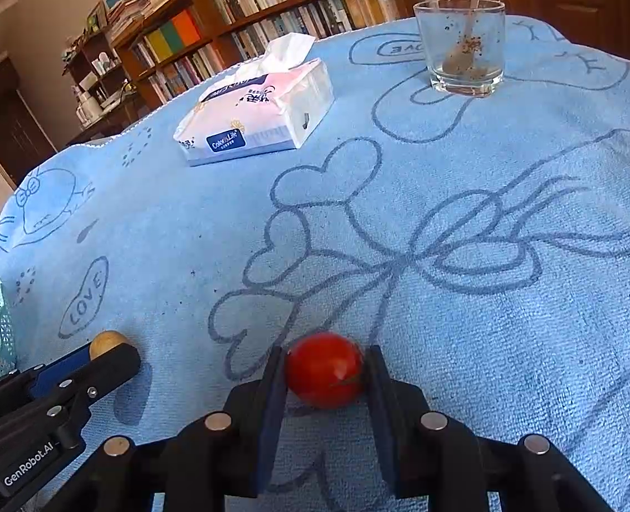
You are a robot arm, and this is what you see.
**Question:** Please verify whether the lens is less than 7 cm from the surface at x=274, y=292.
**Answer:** No.

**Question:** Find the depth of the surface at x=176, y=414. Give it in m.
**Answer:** Roughly 0.140 m.

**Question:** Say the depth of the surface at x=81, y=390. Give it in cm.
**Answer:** Roughly 11.5 cm.

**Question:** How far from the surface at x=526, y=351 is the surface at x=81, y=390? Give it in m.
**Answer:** Roughly 0.181 m.

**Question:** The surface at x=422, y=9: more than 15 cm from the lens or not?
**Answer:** Yes.

